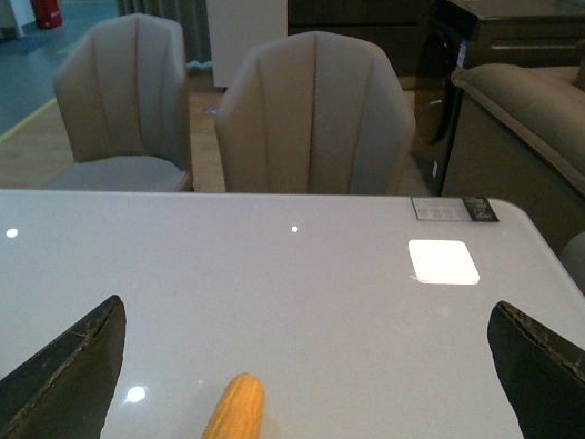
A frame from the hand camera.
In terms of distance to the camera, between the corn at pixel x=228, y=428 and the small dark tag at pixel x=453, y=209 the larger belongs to the small dark tag.
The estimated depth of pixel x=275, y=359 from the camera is 20.1 in.
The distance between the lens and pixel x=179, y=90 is 47.5 in.
